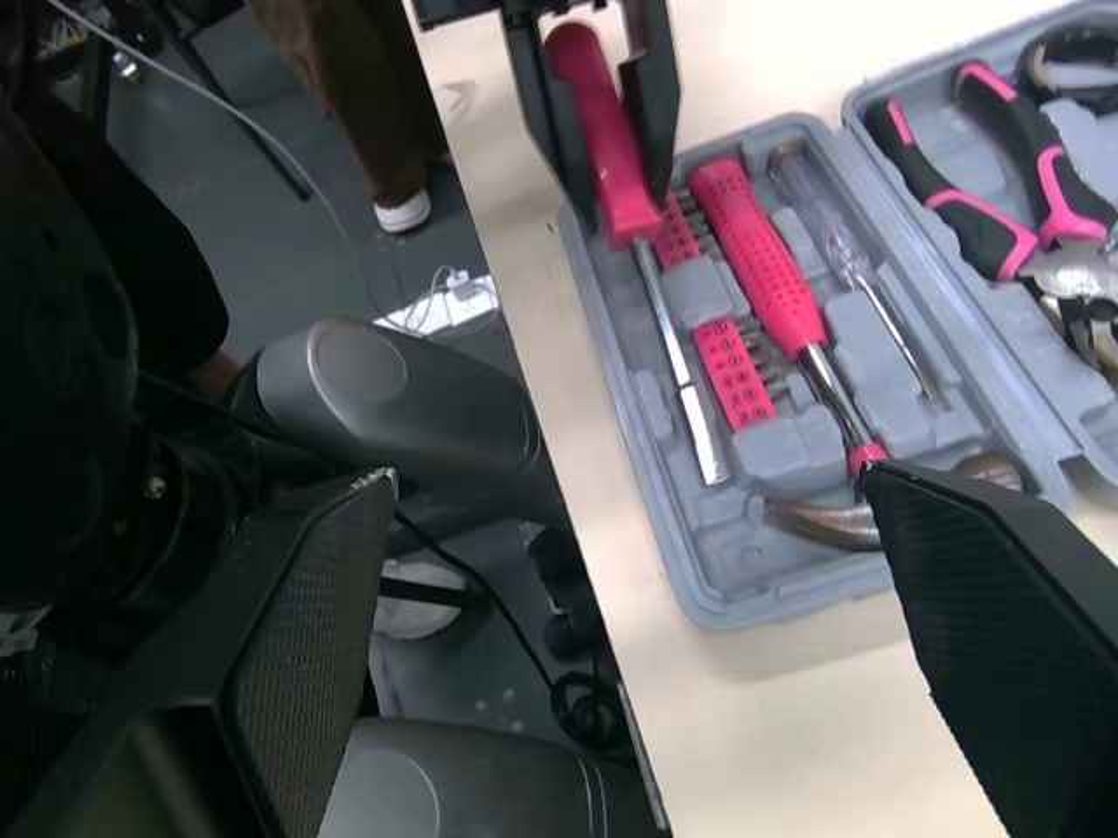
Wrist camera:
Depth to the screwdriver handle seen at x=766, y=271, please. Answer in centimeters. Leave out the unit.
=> 26.1
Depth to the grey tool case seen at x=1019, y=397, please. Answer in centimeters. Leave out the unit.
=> 21.4
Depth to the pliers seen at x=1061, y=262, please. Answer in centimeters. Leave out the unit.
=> 23.2
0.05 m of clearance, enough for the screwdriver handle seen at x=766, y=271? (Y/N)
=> Y
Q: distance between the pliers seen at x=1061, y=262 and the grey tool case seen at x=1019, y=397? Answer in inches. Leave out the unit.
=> 2.2
